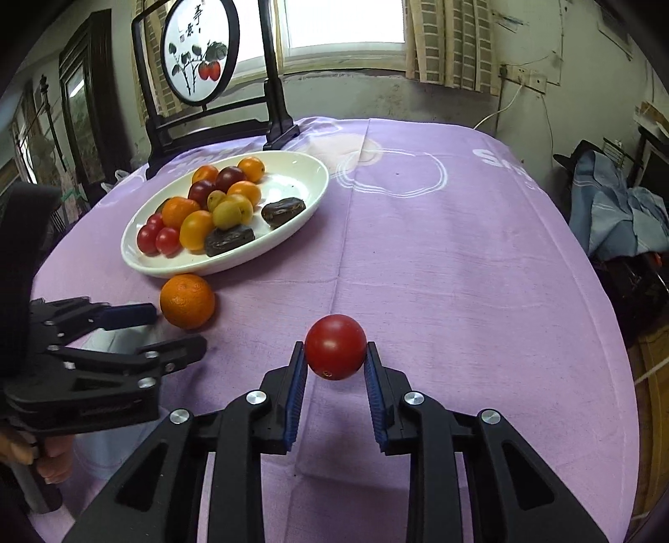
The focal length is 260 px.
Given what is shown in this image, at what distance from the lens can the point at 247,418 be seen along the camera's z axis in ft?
0.216

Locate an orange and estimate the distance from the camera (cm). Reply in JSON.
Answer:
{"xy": [187, 301], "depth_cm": 15.8}

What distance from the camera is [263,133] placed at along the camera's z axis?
42.6 cm

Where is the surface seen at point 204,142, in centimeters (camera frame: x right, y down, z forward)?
(-29.4, -31.7, 45.6)

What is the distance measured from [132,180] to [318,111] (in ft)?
2.572

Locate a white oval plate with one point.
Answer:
(312, 196)

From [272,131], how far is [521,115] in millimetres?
994

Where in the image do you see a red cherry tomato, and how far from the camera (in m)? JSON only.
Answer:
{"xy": [335, 353], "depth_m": 0.105}

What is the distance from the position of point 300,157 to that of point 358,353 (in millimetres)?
286

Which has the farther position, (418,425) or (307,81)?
(307,81)

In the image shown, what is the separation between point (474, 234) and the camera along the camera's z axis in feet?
0.708

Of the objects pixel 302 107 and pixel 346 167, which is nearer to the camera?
pixel 346 167

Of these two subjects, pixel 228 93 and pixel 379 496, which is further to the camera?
pixel 228 93

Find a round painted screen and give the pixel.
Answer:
[201,54]

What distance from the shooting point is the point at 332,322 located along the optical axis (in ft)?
0.371

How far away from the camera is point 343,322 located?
0.373 ft

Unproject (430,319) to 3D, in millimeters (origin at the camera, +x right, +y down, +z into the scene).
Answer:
(64, 23, 165)

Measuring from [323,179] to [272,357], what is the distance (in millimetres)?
186

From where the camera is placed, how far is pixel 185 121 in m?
0.415

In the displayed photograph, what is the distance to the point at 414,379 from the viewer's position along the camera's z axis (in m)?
0.139

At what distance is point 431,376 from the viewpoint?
13.8cm
